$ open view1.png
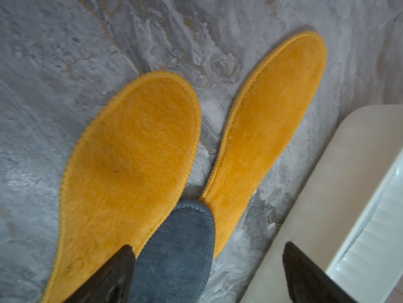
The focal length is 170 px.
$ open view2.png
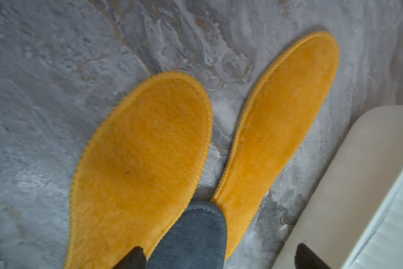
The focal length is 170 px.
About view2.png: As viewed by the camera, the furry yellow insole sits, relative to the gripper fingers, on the right.
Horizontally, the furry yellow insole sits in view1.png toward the right.
